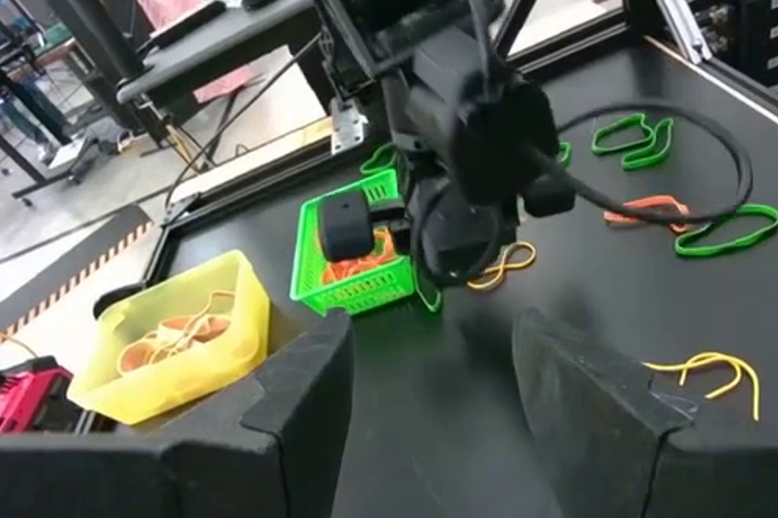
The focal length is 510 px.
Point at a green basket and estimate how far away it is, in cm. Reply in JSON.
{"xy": [379, 285], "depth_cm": 46.5}
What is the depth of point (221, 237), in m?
0.72
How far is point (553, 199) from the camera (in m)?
0.35
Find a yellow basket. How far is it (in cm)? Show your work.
Position in the image: (136, 395)
Edges: (69, 390), (267, 300)
Apparent size = sqrt((267 - 69)^2 + (390 - 300)^2) = 217 px
Actual size: about 20.4 cm
Depth = focal length * actual size / apparent size = 510 * 20.4 / 217 = 47.9 cm
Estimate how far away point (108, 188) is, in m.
3.77
